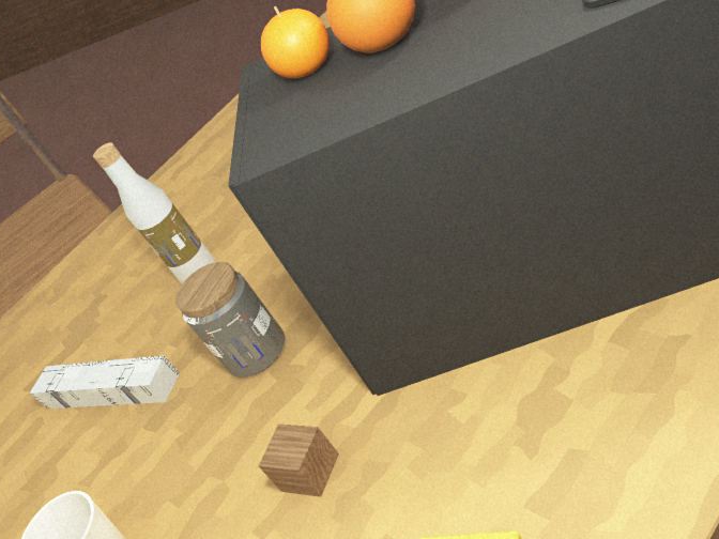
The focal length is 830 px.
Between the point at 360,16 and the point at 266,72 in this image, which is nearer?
the point at 360,16

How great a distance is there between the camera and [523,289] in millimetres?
800

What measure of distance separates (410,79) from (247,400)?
0.448 meters

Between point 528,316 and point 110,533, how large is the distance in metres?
0.461

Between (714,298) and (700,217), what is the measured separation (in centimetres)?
8.7

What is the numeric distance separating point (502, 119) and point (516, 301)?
20.5 cm

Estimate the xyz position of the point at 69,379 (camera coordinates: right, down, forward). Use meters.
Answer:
(-0.383, 0.145, 1.094)

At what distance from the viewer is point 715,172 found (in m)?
0.724

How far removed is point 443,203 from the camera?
2.394 ft

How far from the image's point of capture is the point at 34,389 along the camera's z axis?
111.1cm

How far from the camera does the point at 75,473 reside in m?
1.014

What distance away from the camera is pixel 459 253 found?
0.767 meters

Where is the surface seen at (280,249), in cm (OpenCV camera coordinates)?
(-7.1, -1.8, 75.3)

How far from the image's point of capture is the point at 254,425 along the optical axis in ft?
3.079

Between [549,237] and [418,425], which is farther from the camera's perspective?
[418,425]

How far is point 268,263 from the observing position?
1151 millimetres

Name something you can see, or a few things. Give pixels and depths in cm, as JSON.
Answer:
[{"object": "block", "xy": [299, 460], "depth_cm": 80.4}, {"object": "bottle", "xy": [155, 216], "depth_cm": 111.6}, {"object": "jar", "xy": [230, 319], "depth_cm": 93.6}, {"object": "box", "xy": [106, 383], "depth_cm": 105.1}]
